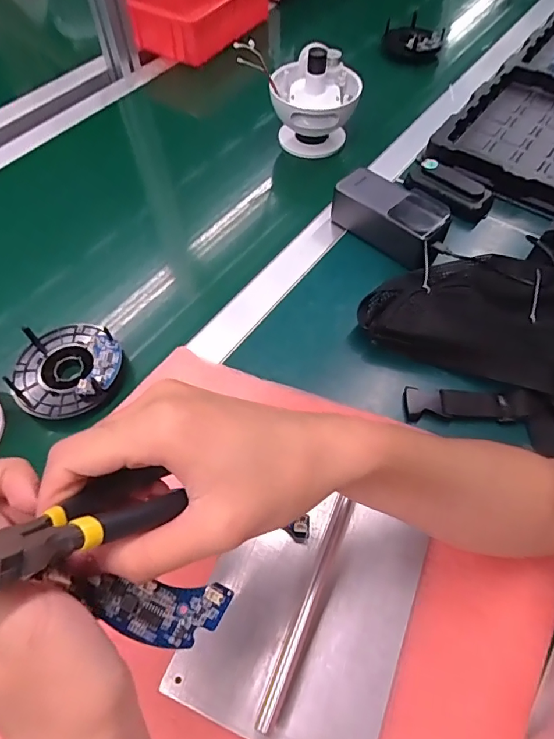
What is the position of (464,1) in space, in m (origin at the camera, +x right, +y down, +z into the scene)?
(0.444, -0.870, 1.094)

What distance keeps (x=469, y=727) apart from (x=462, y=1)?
1379 millimetres

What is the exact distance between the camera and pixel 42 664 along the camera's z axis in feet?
0.465

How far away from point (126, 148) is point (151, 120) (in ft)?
0.265

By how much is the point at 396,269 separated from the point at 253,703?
42.2cm

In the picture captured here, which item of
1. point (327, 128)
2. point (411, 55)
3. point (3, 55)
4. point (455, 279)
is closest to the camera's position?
point (455, 279)

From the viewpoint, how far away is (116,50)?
73.7 centimetres

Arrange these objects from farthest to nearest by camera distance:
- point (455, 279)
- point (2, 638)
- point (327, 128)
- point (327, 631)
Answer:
point (327, 128) > point (455, 279) > point (327, 631) > point (2, 638)

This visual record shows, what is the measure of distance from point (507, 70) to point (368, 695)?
854 millimetres

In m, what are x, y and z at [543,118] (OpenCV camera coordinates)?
(0.396, -0.373, 0.688)

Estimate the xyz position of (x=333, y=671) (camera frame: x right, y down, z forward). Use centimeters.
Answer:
(3.8, 20.2, 31.0)

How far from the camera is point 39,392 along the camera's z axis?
0.437 m

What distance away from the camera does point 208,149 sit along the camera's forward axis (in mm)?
822

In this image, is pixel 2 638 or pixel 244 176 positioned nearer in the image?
pixel 2 638

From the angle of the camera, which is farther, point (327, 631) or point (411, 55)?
point (411, 55)

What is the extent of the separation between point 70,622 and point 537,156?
747mm

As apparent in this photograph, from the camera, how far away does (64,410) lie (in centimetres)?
42.0

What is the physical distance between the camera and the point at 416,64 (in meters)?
0.806

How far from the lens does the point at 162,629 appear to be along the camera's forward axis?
7.45 inches

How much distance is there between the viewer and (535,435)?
425mm

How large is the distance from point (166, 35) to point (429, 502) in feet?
2.728

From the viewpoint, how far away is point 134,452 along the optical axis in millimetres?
172

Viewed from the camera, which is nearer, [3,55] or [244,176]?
[244,176]
